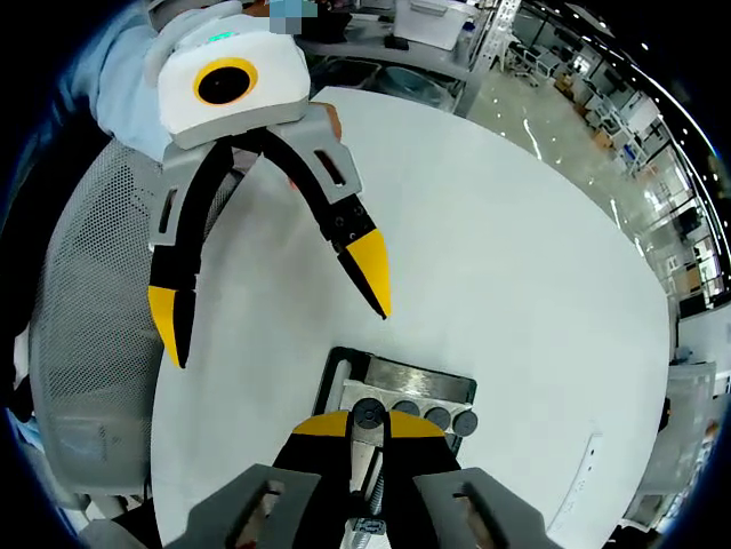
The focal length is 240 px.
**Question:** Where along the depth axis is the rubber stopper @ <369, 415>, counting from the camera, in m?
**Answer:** 0.114 m

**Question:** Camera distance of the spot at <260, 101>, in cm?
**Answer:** 7.7 cm

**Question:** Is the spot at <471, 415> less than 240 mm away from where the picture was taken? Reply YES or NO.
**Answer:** YES

